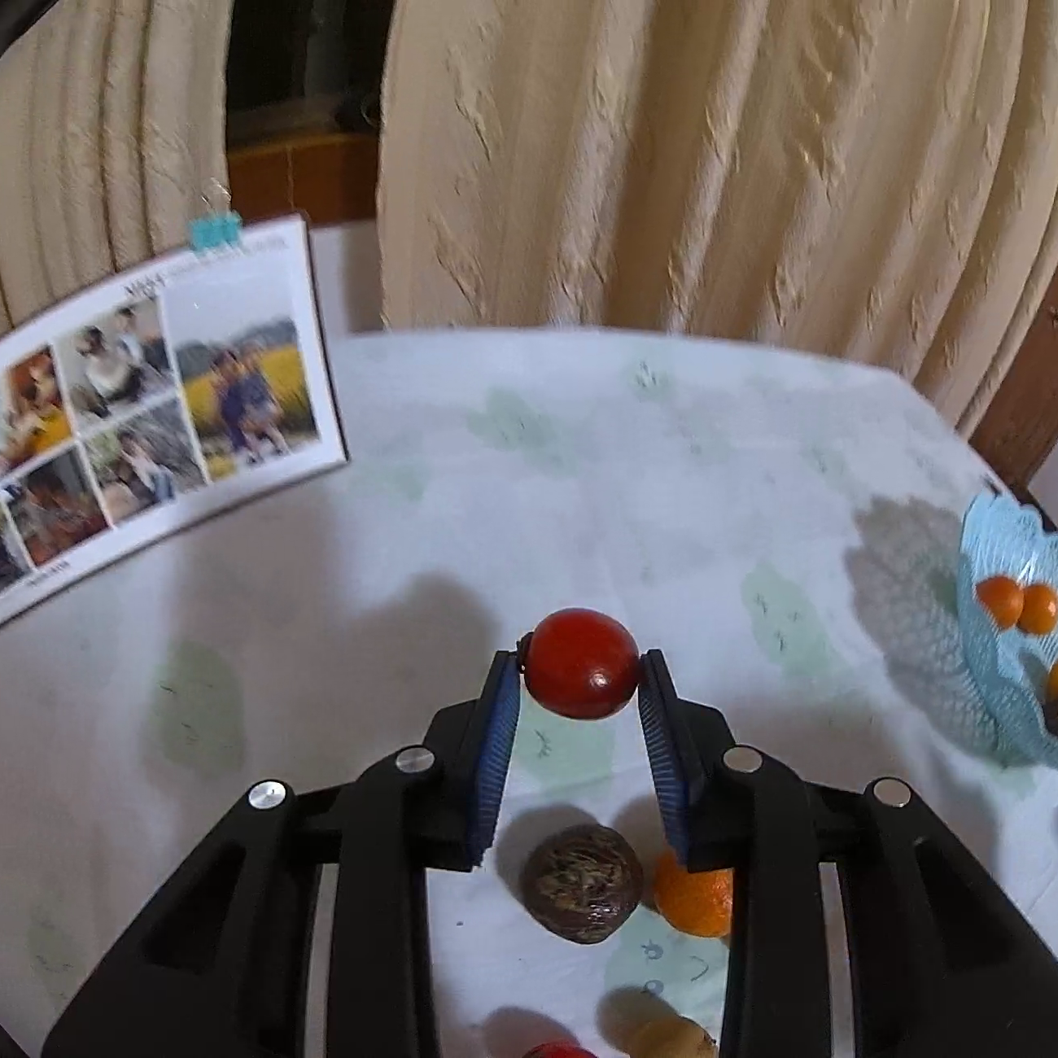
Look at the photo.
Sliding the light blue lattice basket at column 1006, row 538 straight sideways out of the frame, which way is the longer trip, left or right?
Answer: left
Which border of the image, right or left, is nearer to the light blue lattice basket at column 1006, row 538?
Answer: right
